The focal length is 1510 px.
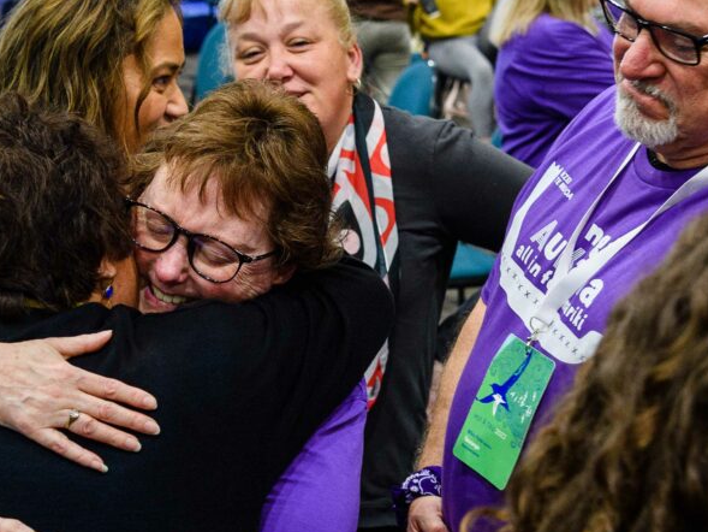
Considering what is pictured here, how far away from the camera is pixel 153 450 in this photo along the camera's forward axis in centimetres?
137

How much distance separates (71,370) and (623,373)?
617 mm

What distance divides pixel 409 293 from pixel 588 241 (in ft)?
1.37

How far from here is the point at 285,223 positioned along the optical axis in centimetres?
157

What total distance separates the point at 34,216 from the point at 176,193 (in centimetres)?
21

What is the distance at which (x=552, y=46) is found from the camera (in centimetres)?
394

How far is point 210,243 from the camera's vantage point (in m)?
1.57

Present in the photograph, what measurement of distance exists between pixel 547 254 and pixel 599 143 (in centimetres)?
18

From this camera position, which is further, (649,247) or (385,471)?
(385,471)

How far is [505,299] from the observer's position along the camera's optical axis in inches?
78.3

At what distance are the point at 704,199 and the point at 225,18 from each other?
0.88 m

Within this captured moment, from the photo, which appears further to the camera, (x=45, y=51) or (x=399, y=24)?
(x=399, y=24)

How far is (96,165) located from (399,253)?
0.89 metres

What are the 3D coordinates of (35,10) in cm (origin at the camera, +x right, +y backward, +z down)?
(-43, -203, -34)

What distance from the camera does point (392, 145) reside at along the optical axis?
2311 millimetres

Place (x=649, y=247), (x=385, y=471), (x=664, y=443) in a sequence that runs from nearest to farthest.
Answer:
(x=664, y=443), (x=649, y=247), (x=385, y=471)

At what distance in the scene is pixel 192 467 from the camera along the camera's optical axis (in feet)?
4.58

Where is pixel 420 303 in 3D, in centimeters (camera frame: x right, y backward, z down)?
(10, -227, 6)

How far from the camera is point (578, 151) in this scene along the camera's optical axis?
2068mm

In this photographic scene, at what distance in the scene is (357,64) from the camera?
2.37 meters

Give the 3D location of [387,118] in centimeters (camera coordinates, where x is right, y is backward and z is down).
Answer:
(5, -235, -23)

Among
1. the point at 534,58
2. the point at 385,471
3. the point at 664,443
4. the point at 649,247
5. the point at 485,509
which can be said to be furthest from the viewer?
the point at 534,58

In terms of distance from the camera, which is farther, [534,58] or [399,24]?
[399,24]
